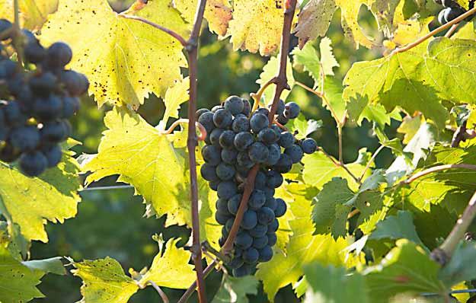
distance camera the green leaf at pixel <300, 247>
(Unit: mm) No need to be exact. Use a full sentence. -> The green leaf at pixel <300, 247> sits 930 mm from the camera.
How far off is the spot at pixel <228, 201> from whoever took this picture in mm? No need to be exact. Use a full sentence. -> The camera is separated from the spot at pixel <228, 201> by 794 mm.
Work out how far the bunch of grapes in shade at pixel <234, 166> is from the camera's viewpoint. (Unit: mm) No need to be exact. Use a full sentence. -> Relative to the camera, the bunch of grapes in shade at pixel <234, 166> sits at a depth of 788 mm.
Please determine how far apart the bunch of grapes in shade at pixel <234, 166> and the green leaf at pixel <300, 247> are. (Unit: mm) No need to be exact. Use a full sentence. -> A string stretched from the bunch of grapes in shade at pixel <234, 166> to the green leaf at pixel <300, 247> would measure 172 mm.
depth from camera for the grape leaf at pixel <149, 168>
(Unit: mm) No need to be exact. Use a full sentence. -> Relative to the camera, the grape leaf at pixel <149, 168> sits at a depth of 868 mm.
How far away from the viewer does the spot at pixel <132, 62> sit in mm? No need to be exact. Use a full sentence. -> The camera is separated from the spot at pixel <132, 62> by 826 mm.
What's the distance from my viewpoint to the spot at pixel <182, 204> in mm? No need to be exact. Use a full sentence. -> The depth at the spot at pixel <182, 204> is 872 mm.
